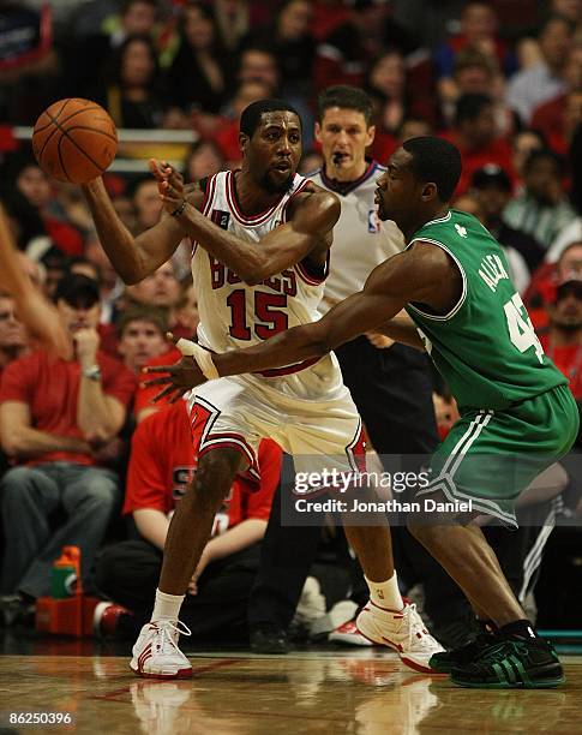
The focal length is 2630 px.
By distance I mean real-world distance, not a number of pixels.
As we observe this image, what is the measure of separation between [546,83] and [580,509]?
1186 centimetres

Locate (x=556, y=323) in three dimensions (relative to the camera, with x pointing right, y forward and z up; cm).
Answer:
(159, 1577, 26)

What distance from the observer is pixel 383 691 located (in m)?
10.2

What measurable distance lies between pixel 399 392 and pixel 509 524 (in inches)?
132

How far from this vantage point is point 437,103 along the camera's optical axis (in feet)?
83.3

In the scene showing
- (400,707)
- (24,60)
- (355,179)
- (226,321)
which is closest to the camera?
(400,707)

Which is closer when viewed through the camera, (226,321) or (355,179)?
(226,321)

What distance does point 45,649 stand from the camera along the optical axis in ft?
42.8

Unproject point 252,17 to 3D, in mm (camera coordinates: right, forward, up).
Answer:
(-425, 29187, 3875)

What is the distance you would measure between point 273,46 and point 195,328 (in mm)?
10194

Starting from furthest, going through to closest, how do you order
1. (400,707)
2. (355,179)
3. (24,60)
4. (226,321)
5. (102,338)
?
(24,60), (102,338), (355,179), (226,321), (400,707)

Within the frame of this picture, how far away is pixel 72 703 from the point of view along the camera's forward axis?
945cm

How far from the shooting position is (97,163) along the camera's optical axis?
34.6 feet

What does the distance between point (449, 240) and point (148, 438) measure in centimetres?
443

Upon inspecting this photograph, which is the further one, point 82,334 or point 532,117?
point 532,117

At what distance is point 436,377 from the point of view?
15719mm

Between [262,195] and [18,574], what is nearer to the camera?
[262,195]

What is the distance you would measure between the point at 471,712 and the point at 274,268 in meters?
2.26

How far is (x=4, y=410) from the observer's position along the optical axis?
52.0 feet

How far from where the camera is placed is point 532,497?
13914 millimetres

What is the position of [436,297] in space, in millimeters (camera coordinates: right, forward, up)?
(562, 10195, 272)

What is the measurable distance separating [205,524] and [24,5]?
17.5 metres

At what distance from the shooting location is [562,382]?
10.5 meters
